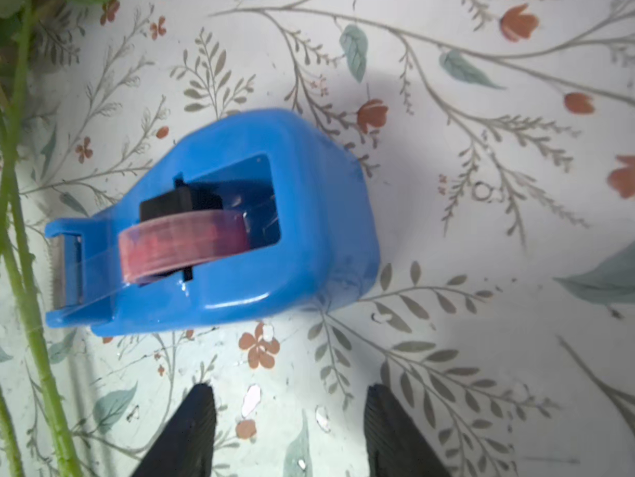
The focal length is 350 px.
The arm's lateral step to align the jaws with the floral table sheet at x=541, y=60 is seventy-nine millimetres to the right.
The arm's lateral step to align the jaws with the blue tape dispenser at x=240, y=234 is sixteen millimetres to the left.
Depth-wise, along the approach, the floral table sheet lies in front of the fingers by fifty-seven millimetres.
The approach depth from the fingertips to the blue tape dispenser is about twenty-seven millimetres.
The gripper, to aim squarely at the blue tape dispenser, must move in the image up.
